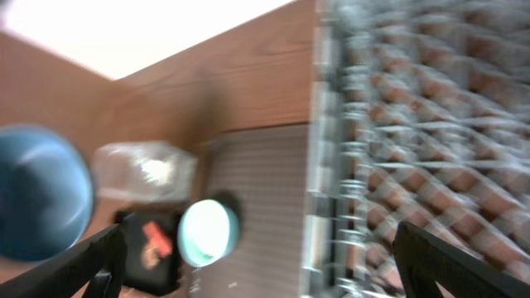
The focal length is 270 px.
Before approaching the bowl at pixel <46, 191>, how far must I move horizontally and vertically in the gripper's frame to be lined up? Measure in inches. 12.7 inches to the left and 6.0 inches down
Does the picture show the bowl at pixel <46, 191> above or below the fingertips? Above
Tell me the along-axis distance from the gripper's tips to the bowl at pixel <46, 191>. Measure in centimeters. Around 25.8 centimeters
